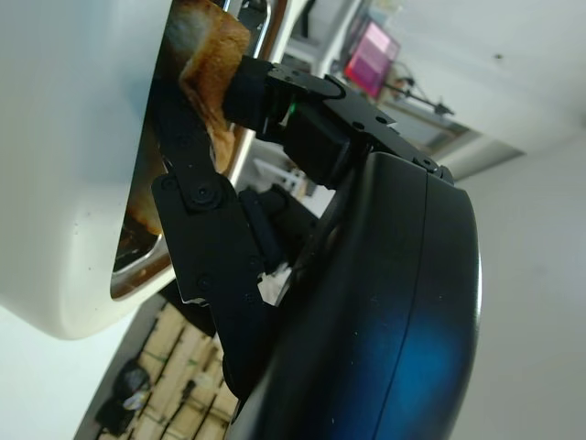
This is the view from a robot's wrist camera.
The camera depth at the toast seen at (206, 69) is 0.09 m.
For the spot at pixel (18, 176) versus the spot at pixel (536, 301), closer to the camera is the spot at pixel (18, 176).
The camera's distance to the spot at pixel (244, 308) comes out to 0.07 m.
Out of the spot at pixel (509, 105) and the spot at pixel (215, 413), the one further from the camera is the spot at pixel (215, 413).
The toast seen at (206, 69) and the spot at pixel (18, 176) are 0.06 m apart.
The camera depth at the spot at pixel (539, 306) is 2.02 m.
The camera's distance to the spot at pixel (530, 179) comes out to 2.72 m.
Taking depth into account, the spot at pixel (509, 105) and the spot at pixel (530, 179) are 0.77 m apart.
